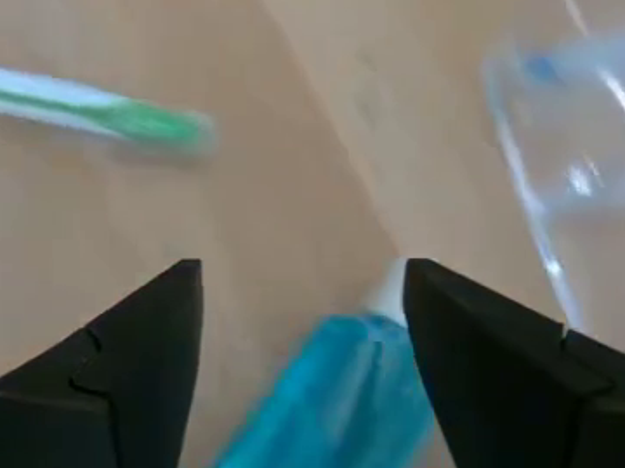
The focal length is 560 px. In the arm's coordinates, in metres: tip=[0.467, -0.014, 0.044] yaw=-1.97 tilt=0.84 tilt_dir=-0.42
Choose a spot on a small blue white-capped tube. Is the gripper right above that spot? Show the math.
Small blue white-capped tube: pixel (325, 380)
Spot straight below the gripper: (284, 331)
Offset right in the image ~ 0.009 m
Offset up in the image ~ -0.013 m
Image right, in the arm's axes = (cos(yaw), sin(yaw)) = (cos(-1.97), sin(-1.97)) = (-0.389, -0.921)
Image up, in the arm's axes = (-sin(yaw), cos(yaw)) = (0.921, -0.389)
Move = offset right * image right + offset up * image up = 0.009 * (-0.389, -0.921) + (-0.013) * (0.921, -0.389) = (-0.015, -0.003) m
Goal = tip + move = (0.467, -0.014) + (-0.015, -0.003) = (0.452, -0.017) m
Length of the move = sqrt((-0.015)**2 + (-0.003)**2) = 0.015 m
Lined up (within 0.02 m)? 0.015 < 0.02, so yes
